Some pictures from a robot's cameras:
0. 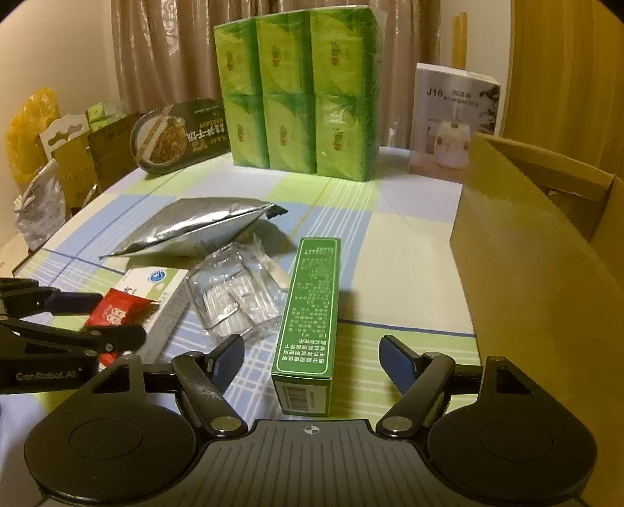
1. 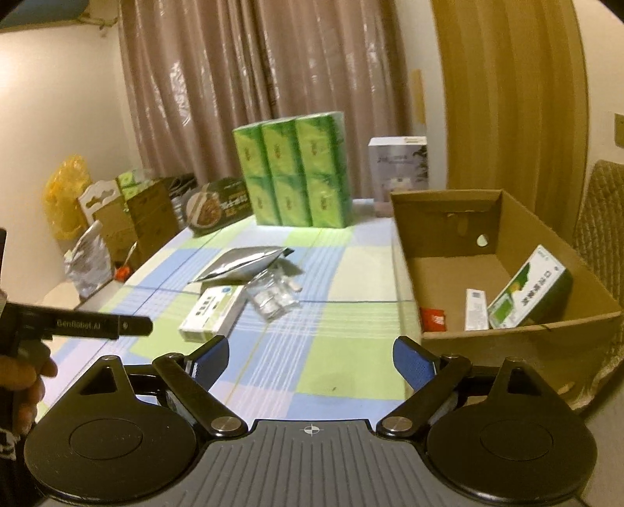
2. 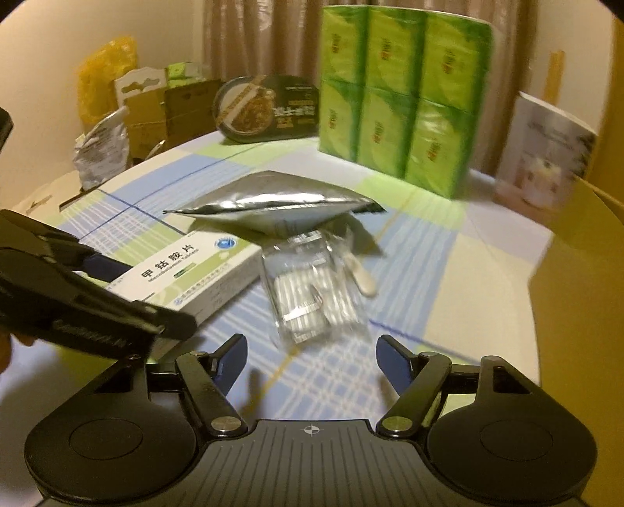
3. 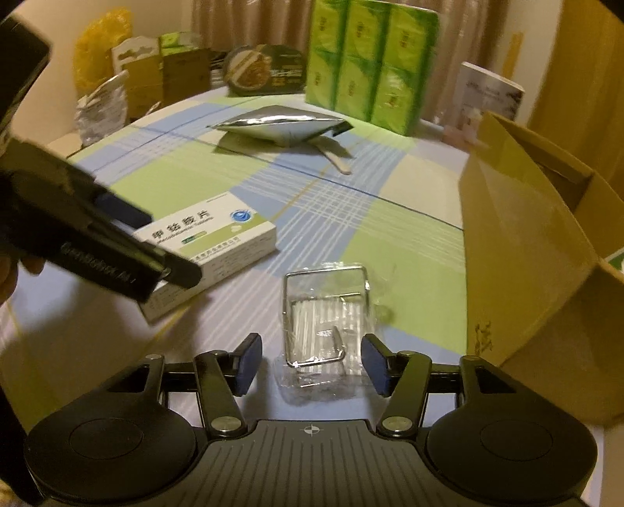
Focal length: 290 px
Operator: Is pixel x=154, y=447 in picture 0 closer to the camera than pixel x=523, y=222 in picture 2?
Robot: Yep.
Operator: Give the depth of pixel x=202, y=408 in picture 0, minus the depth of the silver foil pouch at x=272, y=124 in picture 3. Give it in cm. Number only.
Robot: -29
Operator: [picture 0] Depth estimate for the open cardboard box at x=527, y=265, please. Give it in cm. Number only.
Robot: 13
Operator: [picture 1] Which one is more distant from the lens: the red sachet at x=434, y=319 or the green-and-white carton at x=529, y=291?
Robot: red sachet
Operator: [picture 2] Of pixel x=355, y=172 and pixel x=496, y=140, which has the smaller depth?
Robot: pixel x=355, y=172
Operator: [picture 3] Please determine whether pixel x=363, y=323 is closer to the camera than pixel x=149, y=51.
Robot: Yep.
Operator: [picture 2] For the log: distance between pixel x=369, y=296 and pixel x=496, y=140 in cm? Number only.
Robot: 127
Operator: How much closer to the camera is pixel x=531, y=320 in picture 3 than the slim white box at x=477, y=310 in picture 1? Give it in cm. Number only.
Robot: 18
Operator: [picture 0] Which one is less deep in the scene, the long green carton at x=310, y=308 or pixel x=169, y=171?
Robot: long green carton at x=310, y=308
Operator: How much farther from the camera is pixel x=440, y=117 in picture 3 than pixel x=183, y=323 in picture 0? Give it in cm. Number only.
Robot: 99
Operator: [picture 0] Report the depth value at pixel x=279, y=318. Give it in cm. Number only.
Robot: 23
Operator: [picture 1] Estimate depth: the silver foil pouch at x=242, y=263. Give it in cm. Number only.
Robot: 50
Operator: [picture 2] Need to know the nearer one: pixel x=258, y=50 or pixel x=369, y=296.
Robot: pixel x=369, y=296
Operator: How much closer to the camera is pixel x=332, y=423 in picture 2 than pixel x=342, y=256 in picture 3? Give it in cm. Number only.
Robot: 19
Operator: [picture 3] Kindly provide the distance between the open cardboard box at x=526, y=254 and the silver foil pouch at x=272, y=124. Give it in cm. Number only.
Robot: 33
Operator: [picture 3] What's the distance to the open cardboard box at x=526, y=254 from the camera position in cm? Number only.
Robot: 14
